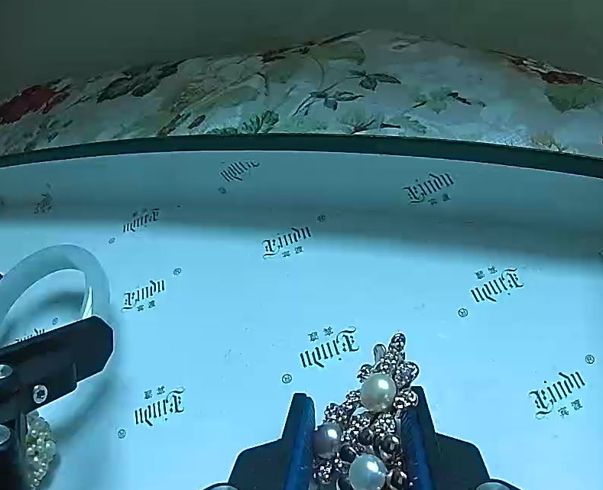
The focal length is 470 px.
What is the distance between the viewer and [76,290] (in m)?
0.19

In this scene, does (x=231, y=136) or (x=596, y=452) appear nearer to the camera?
(x=596, y=452)

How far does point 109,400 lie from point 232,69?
0.812 feet

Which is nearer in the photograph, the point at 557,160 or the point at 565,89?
the point at 557,160

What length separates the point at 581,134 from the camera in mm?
208

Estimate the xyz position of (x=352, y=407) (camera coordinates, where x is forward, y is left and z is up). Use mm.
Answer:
(117, -13, -42)

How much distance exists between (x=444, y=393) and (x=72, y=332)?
0.11 metres

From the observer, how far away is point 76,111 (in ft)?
1.17

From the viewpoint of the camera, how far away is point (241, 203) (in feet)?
0.63

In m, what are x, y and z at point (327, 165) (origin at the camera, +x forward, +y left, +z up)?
(0.167, -0.009, 0.029)

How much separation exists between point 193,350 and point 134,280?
0.153 feet

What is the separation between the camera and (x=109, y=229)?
0.681 ft

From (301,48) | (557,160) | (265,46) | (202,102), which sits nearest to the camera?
(557,160)

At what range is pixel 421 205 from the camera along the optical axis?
0.541ft

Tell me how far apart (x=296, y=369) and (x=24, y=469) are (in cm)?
8.7

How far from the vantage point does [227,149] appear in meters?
0.18

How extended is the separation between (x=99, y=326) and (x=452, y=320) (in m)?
0.11

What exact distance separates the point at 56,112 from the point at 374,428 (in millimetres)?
388

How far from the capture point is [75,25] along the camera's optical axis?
406mm

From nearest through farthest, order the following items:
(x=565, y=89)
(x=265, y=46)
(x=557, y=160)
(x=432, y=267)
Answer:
(x=557, y=160), (x=432, y=267), (x=565, y=89), (x=265, y=46)

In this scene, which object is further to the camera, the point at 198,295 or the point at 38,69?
the point at 38,69

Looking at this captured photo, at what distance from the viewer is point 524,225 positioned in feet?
0.51

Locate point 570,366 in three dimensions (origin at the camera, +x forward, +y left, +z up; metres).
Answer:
(0.123, -0.082, -0.036)
